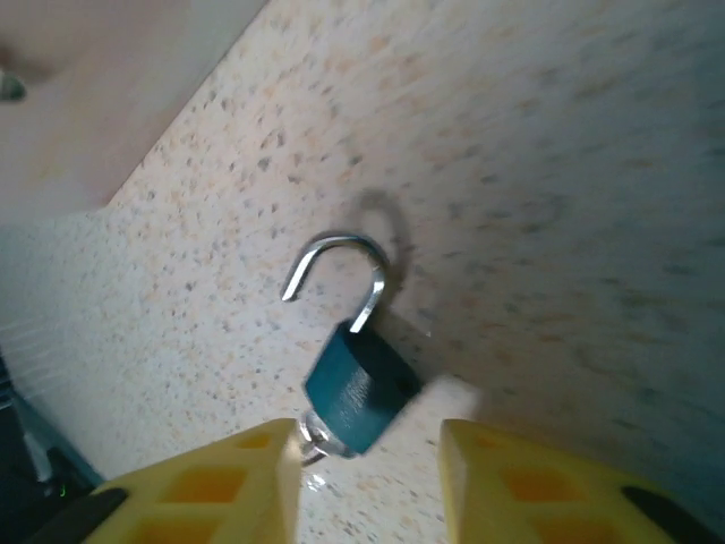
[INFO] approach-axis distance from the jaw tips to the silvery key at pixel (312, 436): 0.03 metres
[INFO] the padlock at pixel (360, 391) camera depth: 0.10 metres
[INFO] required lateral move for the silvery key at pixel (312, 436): Left
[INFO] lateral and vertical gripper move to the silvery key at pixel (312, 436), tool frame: Left 0.02 metres / down 0.03 metres
